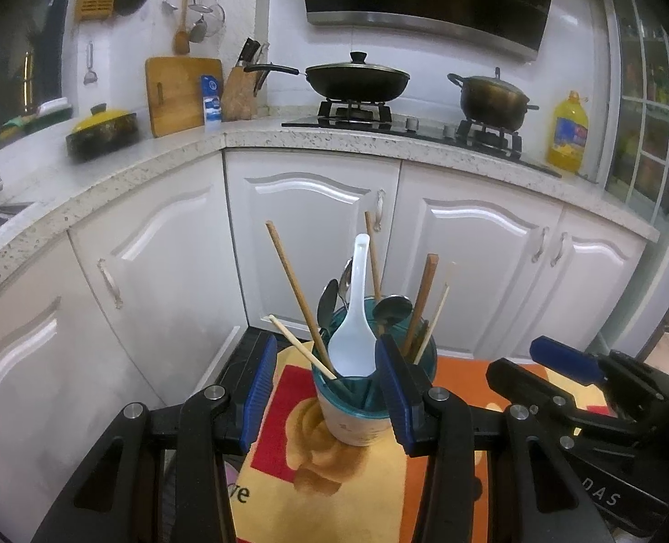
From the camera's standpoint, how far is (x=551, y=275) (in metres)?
0.63

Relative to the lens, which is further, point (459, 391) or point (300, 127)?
point (300, 127)

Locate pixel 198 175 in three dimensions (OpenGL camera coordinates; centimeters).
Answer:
(-31.7, 22.8, -57.7)

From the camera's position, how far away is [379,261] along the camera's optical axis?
2.429 ft

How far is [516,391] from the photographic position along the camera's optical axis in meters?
0.11

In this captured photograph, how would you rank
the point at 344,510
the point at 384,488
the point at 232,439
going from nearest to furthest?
1. the point at 232,439
2. the point at 344,510
3. the point at 384,488

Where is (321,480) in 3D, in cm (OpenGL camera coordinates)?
(-1.2, -23.1, -24.7)

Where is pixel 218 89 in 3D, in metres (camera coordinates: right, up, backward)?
(-0.421, 0.678, -0.814)

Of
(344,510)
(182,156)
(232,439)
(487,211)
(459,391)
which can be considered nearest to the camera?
(232,439)

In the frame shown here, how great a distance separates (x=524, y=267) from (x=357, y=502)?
698 millimetres

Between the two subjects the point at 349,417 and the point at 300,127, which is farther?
the point at 300,127

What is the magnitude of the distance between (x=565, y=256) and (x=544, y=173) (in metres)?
0.25

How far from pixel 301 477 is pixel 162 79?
1032 mm

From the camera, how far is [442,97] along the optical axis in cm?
91.4

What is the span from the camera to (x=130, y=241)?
410 mm

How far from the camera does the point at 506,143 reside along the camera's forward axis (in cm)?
71.3

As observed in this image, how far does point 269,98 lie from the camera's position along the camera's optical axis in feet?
3.42

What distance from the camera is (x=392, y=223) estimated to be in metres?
0.67

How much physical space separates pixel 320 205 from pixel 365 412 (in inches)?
21.75

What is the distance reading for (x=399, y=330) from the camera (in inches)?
11.30

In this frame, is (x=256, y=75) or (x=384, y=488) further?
(x=256, y=75)

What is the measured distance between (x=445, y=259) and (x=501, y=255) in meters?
0.16

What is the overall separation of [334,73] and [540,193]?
0.62 m
